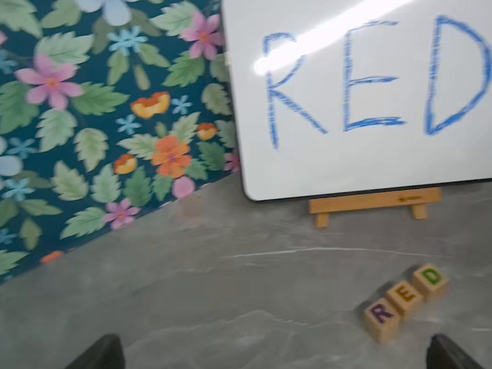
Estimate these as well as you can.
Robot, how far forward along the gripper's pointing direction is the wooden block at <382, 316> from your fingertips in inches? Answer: 7.4 inches
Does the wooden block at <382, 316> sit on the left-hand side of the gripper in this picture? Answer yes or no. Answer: no
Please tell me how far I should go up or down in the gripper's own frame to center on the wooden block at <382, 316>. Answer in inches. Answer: 8.3 inches down
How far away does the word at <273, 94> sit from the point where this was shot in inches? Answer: 18.3 inches
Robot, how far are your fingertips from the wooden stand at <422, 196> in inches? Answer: 16.9 inches
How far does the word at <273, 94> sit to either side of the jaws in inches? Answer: 0.3 inches to the left
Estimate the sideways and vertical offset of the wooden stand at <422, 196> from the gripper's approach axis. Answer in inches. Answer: 8.5 inches to the right, 6.0 inches down
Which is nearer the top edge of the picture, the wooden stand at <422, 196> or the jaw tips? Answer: the wooden stand at <422, 196>
